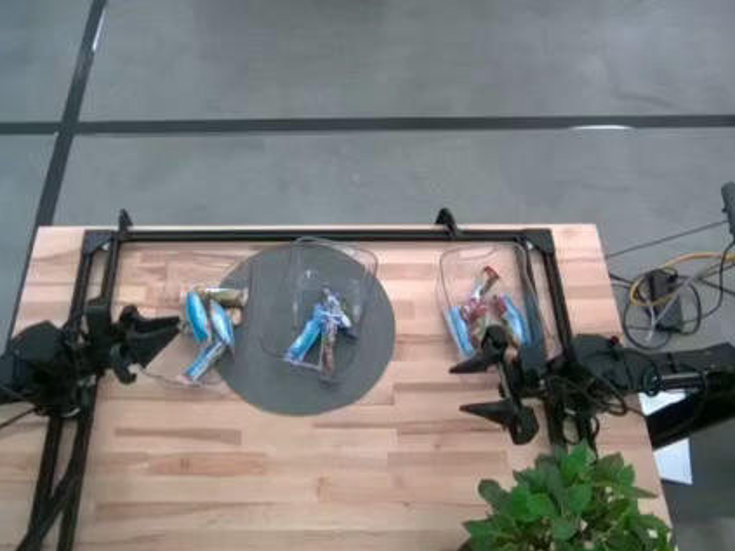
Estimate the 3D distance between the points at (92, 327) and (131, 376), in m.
0.102
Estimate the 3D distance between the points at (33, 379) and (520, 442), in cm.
72.8
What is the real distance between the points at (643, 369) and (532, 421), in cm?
21.5
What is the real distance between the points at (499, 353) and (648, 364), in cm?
22.8
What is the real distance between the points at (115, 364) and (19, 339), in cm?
13.9
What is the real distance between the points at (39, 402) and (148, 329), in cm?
21.6
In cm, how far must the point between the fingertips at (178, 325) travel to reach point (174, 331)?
2.4
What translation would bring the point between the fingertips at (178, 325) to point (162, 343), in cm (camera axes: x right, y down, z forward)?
-1.8, 2.6, -2.6
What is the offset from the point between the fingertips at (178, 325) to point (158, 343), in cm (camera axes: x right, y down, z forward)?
-2.3, 2.6, -2.9
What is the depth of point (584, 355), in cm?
77.7
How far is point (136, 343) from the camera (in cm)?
83.7
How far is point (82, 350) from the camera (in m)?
0.842
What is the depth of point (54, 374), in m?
0.843
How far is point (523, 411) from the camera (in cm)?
80.5
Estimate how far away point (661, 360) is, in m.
0.861
